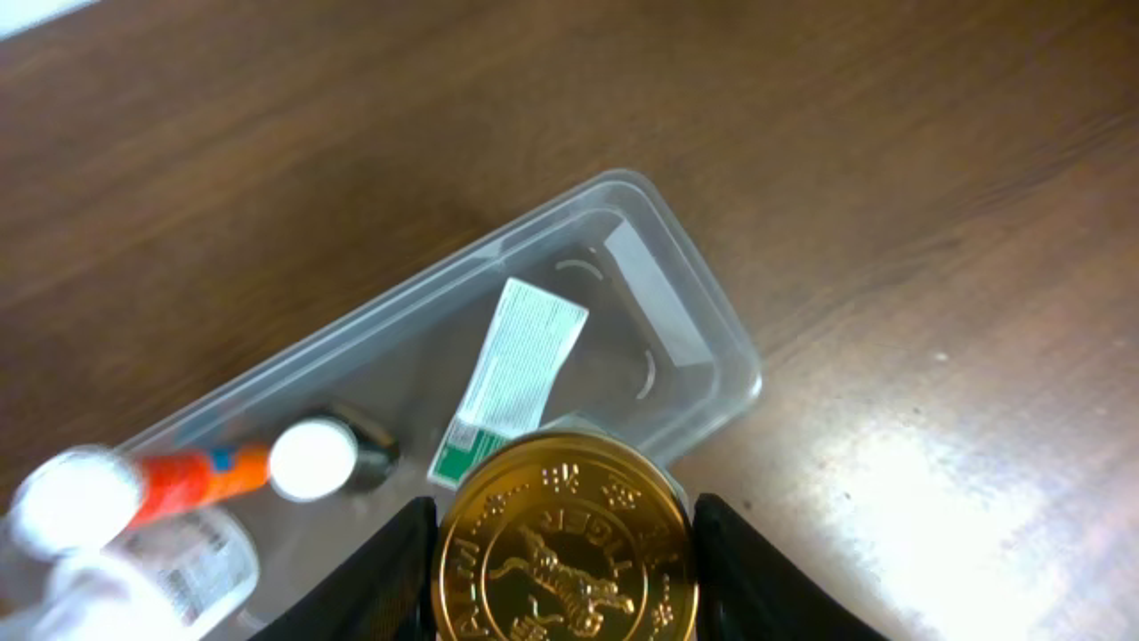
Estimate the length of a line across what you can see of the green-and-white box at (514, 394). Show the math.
Actual span ~ 4.4 cm
Opposite edges: (470, 377), (543, 406)
Apparent span = sqrt((543 - 470)**2 + (406 - 377)**2) = 79 px
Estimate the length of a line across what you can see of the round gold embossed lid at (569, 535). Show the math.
Actual span ~ 3.7 cm
Opposite edges: (442, 535), (689, 535)
Apparent span = 689 - 442 = 247 px
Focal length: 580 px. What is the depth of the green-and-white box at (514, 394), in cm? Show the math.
Depth = focal length * actual span / apparent span = 580 * 4.4 / 79 = 32.3 cm
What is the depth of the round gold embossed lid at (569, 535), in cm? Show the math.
Depth = focal length * actual span / apparent span = 580 * 3.7 / 247 = 8.7 cm
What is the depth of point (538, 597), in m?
0.08
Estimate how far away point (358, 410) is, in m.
0.34
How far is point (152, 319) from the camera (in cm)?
33.3
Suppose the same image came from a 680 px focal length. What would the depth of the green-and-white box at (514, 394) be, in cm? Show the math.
Depth = focal length * actual span / apparent span = 680 * 4.4 / 79 = 37.9 cm
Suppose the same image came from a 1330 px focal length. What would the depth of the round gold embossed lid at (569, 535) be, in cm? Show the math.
Depth = focal length * actual span / apparent span = 1330 * 3.7 / 247 = 19.9 cm
